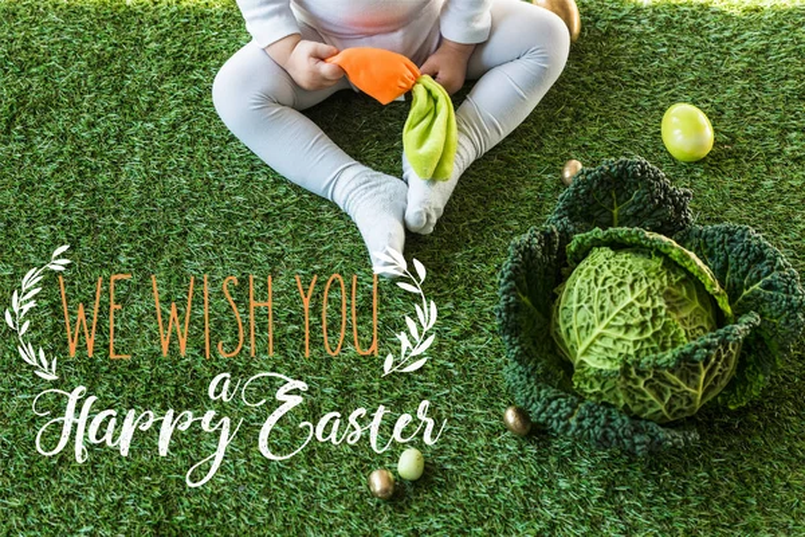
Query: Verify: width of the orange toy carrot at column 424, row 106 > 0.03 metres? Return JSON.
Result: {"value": true}
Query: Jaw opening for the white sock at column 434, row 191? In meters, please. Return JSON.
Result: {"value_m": 0.06}
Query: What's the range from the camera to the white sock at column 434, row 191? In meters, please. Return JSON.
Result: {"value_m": 1.23}
